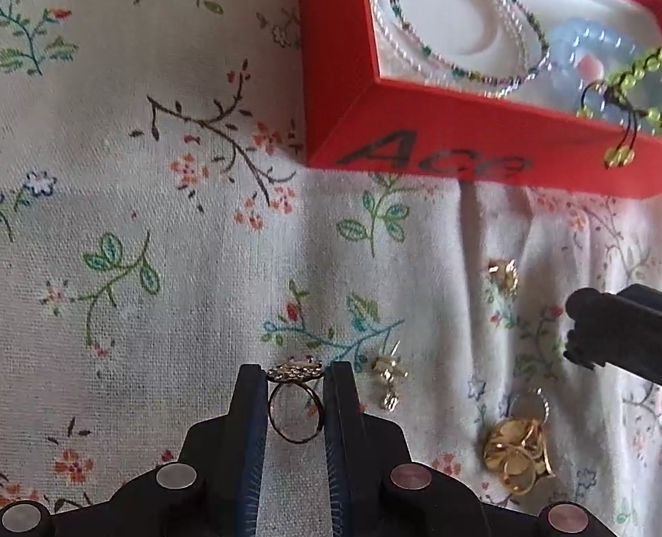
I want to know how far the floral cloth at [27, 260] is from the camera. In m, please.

0.119 m

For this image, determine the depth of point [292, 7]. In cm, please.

17.0 cm

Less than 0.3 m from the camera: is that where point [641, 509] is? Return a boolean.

true

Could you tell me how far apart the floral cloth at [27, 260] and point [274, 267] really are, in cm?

7.3 cm

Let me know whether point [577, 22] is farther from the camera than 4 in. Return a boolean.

true

